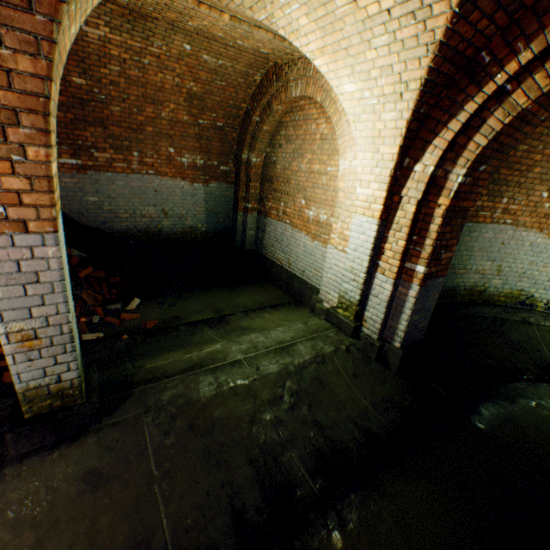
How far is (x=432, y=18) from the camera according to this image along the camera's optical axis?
2389 millimetres

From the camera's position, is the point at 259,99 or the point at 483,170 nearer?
the point at 483,170

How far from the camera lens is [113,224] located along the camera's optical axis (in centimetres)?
649

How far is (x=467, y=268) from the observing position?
5383mm

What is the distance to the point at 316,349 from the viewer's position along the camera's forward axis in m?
4.02

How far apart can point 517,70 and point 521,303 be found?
5.01 meters

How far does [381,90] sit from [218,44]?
11.4 feet

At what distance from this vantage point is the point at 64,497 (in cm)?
216

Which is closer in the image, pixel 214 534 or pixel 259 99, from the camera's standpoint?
pixel 214 534

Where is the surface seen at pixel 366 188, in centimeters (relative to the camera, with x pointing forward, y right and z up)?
(390, 130, 122)

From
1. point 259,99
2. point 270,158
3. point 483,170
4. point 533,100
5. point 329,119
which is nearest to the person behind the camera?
point 533,100

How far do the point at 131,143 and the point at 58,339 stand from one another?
5326 mm

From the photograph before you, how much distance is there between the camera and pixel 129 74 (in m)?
5.16

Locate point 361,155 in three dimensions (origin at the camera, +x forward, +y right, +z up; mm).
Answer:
(3836, 1205, 1660)

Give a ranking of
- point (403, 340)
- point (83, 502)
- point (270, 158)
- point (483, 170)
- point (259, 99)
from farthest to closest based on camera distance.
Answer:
point (270, 158)
point (259, 99)
point (403, 340)
point (483, 170)
point (83, 502)

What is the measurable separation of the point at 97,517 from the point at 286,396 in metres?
1.99

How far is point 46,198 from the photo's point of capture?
5.97 feet

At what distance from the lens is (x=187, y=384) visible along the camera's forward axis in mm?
3127

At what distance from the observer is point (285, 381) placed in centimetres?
346

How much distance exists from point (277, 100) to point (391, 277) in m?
4.51

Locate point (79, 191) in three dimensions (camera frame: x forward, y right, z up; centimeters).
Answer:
(591, -420, 180)

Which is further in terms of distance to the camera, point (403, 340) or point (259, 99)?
point (259, 99)

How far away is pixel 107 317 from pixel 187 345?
187 cm
